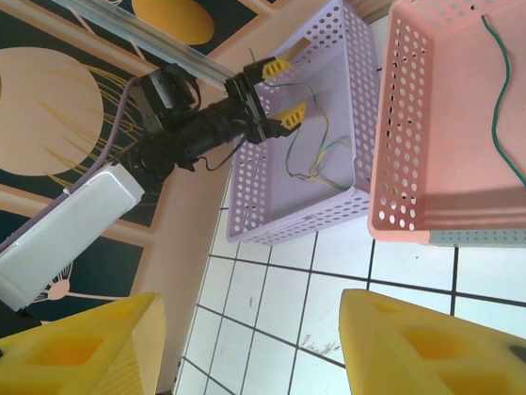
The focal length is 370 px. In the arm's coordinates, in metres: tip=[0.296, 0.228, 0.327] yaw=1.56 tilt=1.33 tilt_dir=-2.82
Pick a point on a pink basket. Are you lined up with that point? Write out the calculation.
Pink basket: at (443, 188)
Where the gripper would land if it went straight down: right of the image
Gap right in the image ~ -0.054 m
Gap up in the image ~ 0.207 m
Image right, in the arm's axes = (cos(yaw), sin(yaw)) = (cos(1.56), sin(1.56)) = (0.011, 1.000)
Image up, in the arm's axes = (-sin(yaw), cos(yaw)) = (-1.000, 0.011)
Move = gap right * image right + gap up * image up = -0.054 * (0.011, 1.000) + 0.207 * (-1.000, 0.011) = (-0.208, -0.052) m
Goal = tip + move = (0.296, 0.228) + (-0.208, -0.052) = (0.088, 0.176) m
Length of the move = sqrt((-0.208)**2 + (-0.052)**2) = 0.214 m
Lined up (within 0.02 m)? 0.214 >= 0.02, so no
